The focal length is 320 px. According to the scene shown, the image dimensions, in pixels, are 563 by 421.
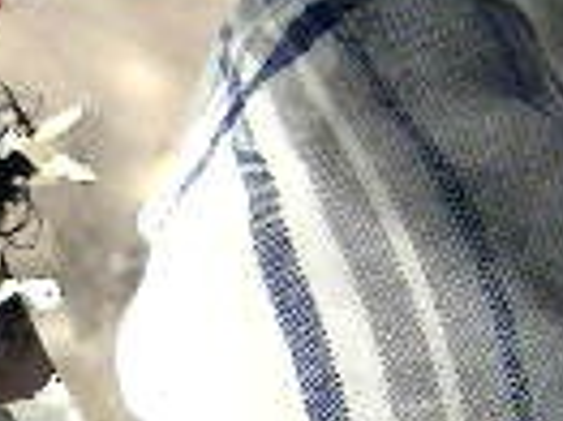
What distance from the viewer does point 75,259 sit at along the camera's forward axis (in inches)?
13.96

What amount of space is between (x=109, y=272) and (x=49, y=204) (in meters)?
0.170

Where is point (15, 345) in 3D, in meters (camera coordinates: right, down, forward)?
(-1.251, 0.684, 1.131)

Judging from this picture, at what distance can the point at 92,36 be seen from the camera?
18.77 inches

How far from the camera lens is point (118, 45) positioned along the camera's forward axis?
450 mm

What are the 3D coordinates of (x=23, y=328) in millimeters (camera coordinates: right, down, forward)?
(-1188, 579, 1146)

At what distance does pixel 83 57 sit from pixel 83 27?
0.090 m

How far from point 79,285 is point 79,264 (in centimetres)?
2.9

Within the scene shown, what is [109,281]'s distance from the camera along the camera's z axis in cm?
33.7

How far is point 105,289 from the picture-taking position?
335 millimetres

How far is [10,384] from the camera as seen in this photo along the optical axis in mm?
1069

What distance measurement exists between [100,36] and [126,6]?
0.234 feet

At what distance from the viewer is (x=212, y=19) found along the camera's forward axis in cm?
41.9

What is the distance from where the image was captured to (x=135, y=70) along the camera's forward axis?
1.391 feet

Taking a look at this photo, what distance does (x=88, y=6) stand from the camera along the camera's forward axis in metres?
0.513

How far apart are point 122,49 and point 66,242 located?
0.319 meters

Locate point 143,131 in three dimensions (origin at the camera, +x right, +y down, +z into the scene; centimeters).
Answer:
(-16.7, -10.6, 38.9)
